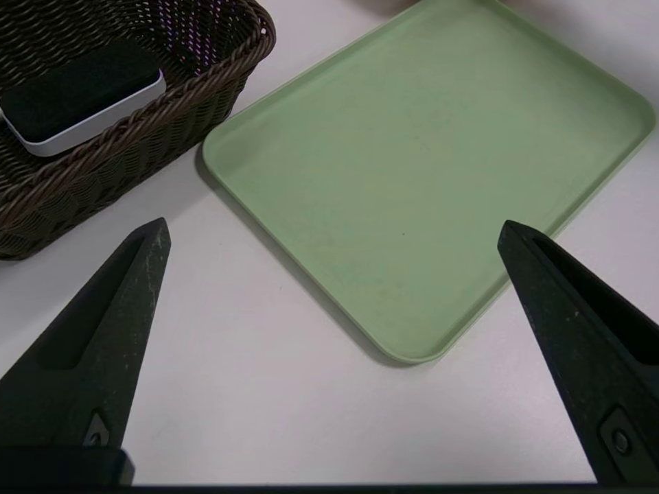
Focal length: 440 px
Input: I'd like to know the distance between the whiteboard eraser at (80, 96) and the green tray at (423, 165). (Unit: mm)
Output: 298 millimeters
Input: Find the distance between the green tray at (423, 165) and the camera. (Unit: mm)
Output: 409 millimeters
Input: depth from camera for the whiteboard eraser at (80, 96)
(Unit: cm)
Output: 34.5 centimeters
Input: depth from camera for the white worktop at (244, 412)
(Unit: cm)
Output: 30.3 centimeters
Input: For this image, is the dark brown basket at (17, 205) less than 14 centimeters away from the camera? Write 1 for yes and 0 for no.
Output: 0
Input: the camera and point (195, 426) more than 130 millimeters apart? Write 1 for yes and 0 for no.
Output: 1
